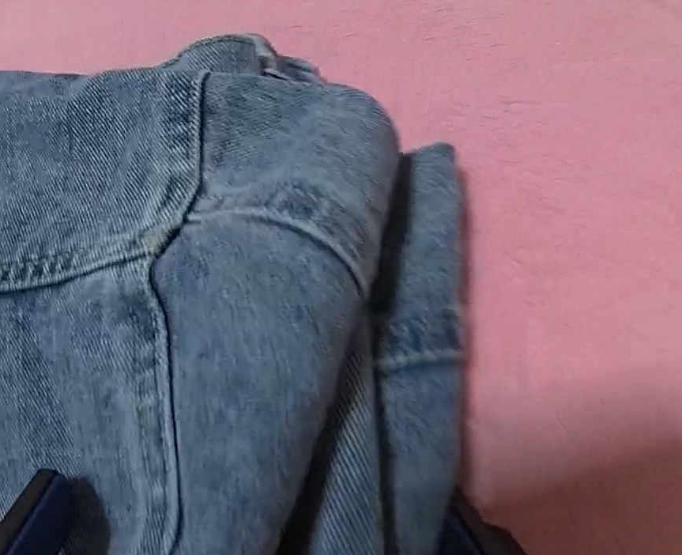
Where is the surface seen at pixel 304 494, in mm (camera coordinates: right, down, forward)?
(-6, 41, 85)

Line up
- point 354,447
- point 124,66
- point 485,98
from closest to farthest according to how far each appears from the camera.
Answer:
point 354,447, point 485,98, point 124,66

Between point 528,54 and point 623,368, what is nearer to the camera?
point 623,368

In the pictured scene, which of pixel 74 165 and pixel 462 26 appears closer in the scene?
pixel 74 165

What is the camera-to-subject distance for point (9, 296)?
10.9 cm

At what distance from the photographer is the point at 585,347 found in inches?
4.12

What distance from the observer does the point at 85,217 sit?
4.56 inches

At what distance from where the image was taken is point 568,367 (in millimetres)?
103

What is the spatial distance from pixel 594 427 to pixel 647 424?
0.049 ft

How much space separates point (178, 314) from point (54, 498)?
0.049m

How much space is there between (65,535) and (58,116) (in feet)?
0.398

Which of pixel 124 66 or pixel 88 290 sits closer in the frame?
pixel 88 290

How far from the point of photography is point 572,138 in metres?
0.133

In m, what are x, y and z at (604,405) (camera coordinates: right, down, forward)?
(0.063, 0.027, 0.098)

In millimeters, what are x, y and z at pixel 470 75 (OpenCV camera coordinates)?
(47, -69, 153)

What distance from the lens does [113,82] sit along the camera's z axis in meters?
0.128

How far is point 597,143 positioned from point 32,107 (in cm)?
17.8

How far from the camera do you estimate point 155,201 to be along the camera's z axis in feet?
0.372

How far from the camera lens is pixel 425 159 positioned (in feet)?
0.415

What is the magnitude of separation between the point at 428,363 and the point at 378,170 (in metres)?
0.045

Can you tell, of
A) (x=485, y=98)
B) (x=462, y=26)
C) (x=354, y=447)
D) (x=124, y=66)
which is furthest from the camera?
(x=124, y=66)

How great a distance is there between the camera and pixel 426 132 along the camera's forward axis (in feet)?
0.472

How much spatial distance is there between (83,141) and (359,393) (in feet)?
0.347
